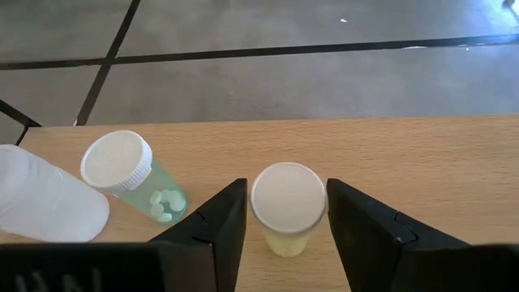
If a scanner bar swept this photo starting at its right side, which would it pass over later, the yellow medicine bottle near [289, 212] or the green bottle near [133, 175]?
the green bottle

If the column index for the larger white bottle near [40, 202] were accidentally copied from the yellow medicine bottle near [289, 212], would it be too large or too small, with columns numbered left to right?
too large

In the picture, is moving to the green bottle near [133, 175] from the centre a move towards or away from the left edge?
towards

